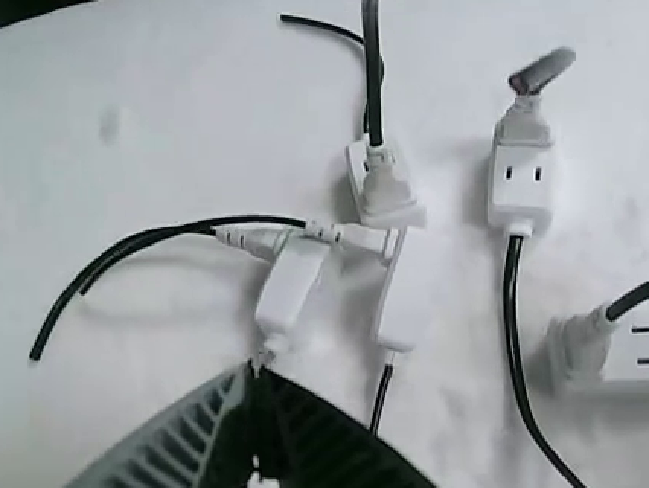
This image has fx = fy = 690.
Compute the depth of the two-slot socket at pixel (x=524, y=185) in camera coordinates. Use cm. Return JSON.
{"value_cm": 28.7}
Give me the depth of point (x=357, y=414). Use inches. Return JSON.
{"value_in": 10.5}
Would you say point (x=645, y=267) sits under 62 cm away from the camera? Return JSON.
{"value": true}
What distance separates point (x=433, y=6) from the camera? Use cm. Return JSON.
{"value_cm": 34.2}
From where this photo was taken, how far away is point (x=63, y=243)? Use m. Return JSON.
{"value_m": 0.329}
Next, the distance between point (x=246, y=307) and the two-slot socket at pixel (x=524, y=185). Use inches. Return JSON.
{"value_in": 5.0}
